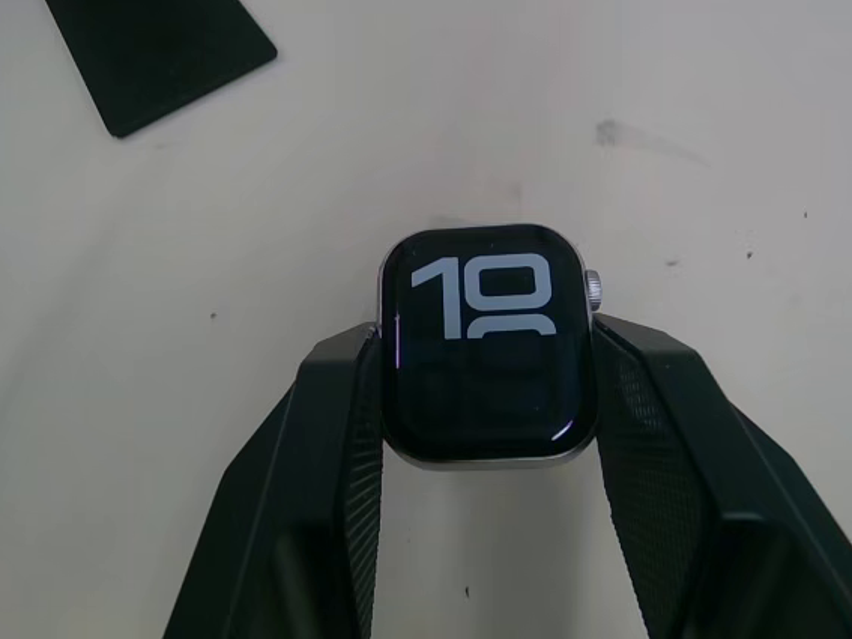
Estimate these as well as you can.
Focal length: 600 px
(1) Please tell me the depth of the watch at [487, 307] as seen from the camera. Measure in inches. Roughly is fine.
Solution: 4in.
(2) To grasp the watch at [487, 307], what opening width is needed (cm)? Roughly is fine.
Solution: 3cm.
